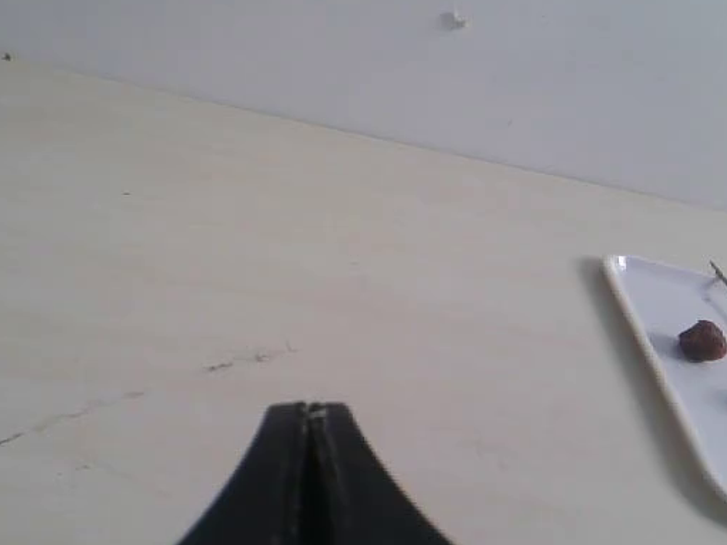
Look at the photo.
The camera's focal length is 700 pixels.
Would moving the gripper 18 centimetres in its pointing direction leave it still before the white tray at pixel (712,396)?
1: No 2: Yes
2
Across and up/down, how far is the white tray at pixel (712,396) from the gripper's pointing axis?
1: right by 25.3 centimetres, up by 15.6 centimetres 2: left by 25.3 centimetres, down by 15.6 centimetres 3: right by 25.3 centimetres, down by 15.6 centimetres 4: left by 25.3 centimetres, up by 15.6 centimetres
3
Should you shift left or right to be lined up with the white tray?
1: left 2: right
2
